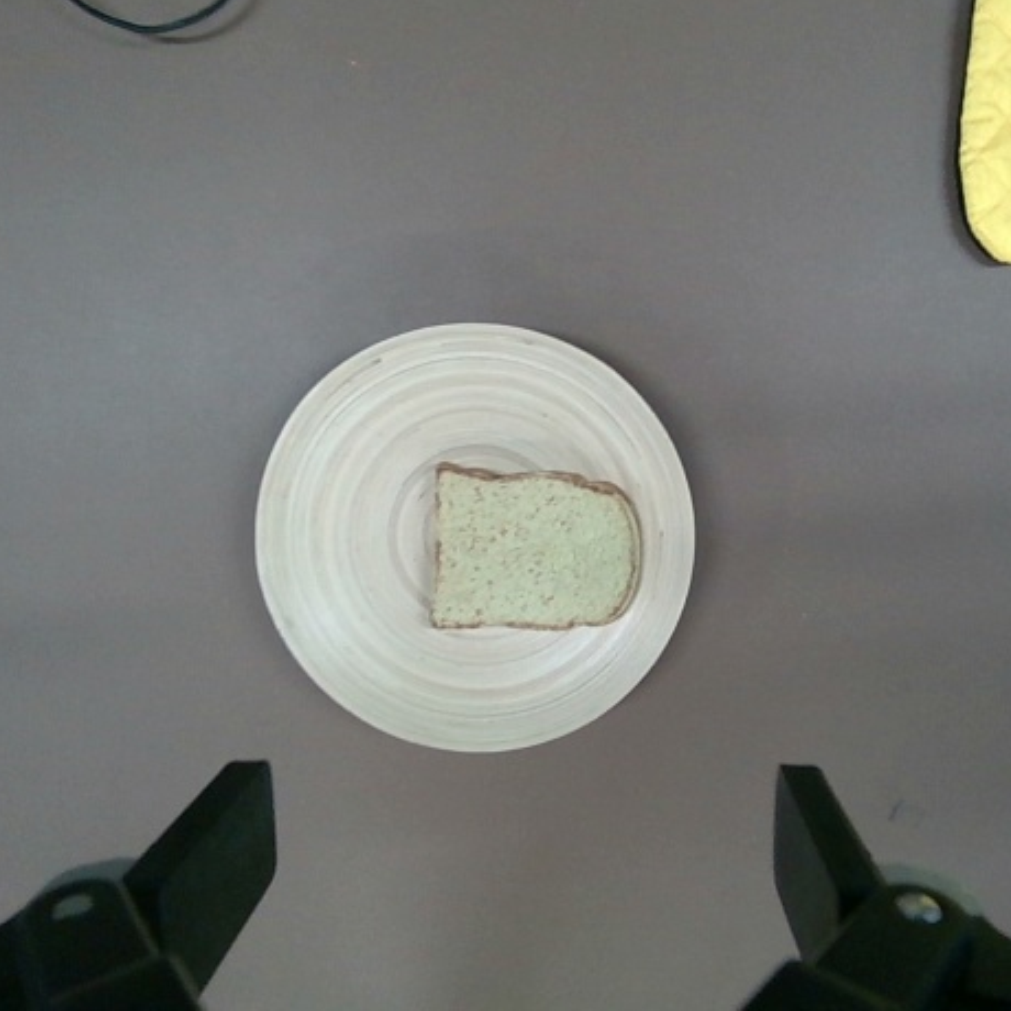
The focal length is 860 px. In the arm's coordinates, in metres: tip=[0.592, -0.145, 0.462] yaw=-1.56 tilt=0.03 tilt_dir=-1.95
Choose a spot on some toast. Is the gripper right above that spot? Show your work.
Toast: at (530, 552)
Where the gripper would land: (548, 521)
Gap right in the picture ~ -0.012 m
Gap up in the picture ~ -0.022 m
Picture right, in the arm's axes = (cos(yaw), sin(yaw)) = (cos(-1.56), sin(-1.56)) = (0.011, -1.000)
Picture up, in the arm's axes = (-sin(yaw), cos(yaw)) = (1.000, 0.011)
Move = gap right * picture right + gap up * picture up = -0.012 * (0.011, -1.000) + (-0.022) * (1.000, 0.011) = (-0.022, 0.012) m
New position = tip + move = (0.592, -0.145) + (-0.022, 0.012) = (0.570, -0.133) m
Length of the move = sqrt((-0.022)**2 + 0.012**2) = 0.025 m
Lined up (within 0.02 m)? 0.025 >= 0.02, so no
